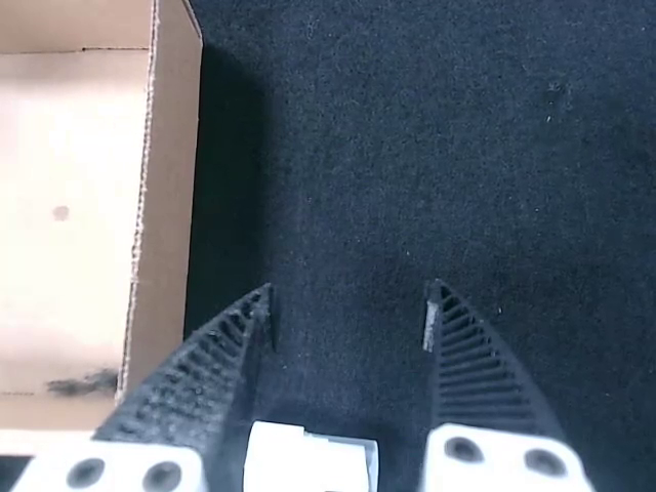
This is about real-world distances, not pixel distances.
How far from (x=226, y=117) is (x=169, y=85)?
0.168 feet

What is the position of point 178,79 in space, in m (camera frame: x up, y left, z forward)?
(0.052, 0.046, 0.150)

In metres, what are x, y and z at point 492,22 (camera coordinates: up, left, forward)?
(0.089, -0.069, 0.190)

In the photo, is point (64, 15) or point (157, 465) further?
point (64, 15)

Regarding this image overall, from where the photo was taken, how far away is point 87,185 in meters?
0.18

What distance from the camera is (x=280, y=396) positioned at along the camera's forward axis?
0.541ft

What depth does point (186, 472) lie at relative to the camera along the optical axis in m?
0.07

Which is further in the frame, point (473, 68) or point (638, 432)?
point (473, 68)

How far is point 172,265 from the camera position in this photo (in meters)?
0.14

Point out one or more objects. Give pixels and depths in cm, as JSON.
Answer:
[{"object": "cardboard box", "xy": [169, 205], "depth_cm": 14.1}]

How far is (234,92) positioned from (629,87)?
156 millimetres

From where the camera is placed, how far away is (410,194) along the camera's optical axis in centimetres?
17.7

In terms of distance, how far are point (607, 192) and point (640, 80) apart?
0.161 ft

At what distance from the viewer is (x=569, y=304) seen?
16.6 cm

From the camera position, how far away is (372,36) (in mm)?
193

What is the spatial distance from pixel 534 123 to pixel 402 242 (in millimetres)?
70

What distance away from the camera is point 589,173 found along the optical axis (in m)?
0.17
